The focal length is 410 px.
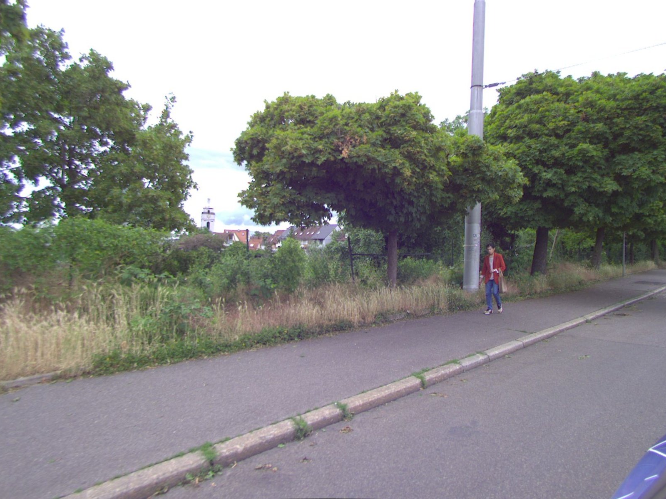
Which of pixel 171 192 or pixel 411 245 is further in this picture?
pixel 411 245

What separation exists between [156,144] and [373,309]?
772 cm

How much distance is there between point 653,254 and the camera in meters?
31.0

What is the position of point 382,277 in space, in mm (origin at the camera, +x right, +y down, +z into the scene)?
(1190, 653, 9915)

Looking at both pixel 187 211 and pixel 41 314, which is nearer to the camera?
pixel 41 314

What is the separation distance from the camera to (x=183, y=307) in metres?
5.34

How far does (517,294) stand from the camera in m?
12.0

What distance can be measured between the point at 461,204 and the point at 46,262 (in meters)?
7.13

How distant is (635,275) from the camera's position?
2108 cm

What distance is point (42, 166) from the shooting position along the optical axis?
14.7m

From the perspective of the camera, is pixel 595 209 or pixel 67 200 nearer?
pixel 595 209

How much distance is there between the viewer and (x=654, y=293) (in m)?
14.5

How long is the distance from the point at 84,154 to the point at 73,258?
31.6 ft

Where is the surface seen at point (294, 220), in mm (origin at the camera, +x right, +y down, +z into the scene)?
(-609, -447, 6605)

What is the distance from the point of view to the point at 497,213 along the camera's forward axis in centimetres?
1281

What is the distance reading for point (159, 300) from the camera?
588 cm

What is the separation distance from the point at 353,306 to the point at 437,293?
9.25 feet

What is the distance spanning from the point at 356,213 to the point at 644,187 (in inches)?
376

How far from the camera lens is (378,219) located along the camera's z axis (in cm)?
857

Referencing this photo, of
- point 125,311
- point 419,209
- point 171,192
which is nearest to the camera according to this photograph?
point 125,311

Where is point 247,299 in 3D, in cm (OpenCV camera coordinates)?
(-145, 81, 705)

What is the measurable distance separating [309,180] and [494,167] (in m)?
3.72

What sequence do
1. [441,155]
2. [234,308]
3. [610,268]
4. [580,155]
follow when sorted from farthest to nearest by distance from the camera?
[610,268], [580,155], [441,155], [234,308]
